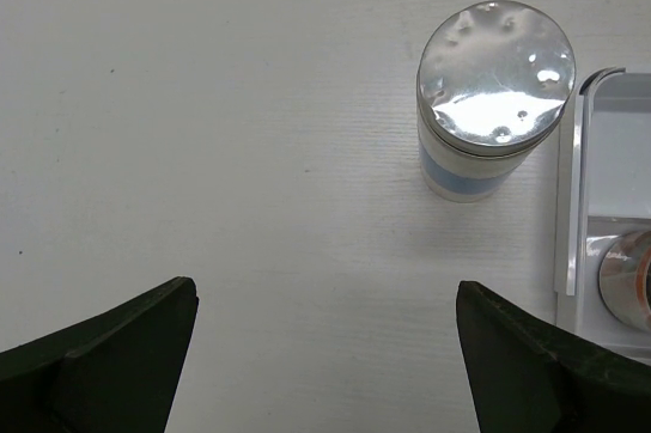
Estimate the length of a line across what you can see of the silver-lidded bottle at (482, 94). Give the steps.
Actual size ≈ 5.6 cm
Opposite edges: (429, 42), (535, 146)
Apparent size = √((535 − 429)² + (146 − 42)²) = 148 px
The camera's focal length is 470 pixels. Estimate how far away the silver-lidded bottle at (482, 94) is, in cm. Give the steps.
Depth = focal length × actual size / apparent size = 470 × 5.6 / 148 = 17.8 cm
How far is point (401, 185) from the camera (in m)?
0.324
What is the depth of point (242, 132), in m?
0.347
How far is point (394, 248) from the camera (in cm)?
32.3
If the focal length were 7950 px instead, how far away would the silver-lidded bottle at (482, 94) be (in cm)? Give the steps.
Depth = focal length × actual size / apparent size = 7950 × 5.6 / 148 = 300.8 cm
